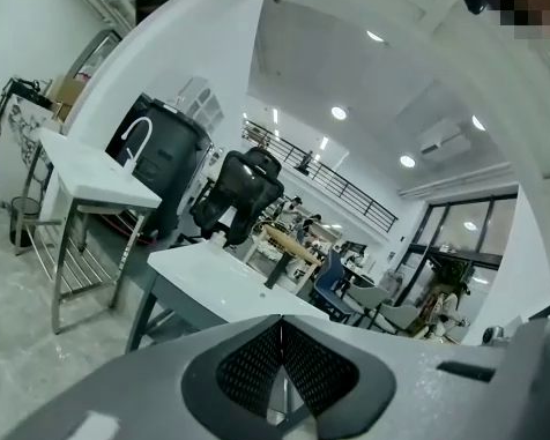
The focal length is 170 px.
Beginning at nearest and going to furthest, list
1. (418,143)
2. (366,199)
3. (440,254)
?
1. (440,254)
2. (418,143)
3. (366,199)

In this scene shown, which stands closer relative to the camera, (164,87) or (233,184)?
(233,184)

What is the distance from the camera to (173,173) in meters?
1.215

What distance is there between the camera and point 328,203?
20.312 feet

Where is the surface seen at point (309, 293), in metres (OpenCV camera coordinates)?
(0.556, 1.219, 2.687)

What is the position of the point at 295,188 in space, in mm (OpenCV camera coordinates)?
(716, -1124, 6181)

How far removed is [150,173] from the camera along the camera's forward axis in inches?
43.97

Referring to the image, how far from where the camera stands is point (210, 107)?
2.542 metres

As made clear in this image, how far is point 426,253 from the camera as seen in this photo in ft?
14.376

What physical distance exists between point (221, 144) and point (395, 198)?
665.4 centimetres

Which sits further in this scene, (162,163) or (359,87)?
(359,87)

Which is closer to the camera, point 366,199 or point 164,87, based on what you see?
point 164,87

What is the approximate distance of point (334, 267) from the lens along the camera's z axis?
1576mm

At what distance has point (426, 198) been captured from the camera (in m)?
5.186

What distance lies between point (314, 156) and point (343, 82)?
2875 millimetres

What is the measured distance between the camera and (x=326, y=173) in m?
6.478

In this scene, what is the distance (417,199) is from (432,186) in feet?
3.168

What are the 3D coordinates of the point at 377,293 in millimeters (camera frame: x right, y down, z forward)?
(1057, 761, 1548)

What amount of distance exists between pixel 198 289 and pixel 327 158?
7.123 meters

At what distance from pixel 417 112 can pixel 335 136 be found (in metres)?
3.103

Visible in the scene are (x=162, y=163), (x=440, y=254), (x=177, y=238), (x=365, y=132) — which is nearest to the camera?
(x=162, y=163)

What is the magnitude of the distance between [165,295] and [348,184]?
22.637 ft

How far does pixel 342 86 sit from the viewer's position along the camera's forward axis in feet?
14.849
